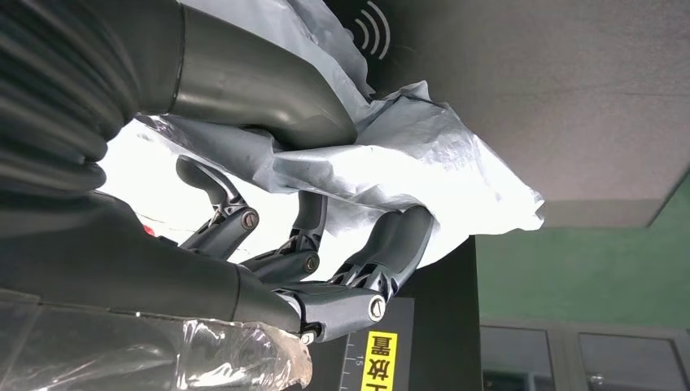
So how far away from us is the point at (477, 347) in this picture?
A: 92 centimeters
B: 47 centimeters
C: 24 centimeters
C: 24 centimeters
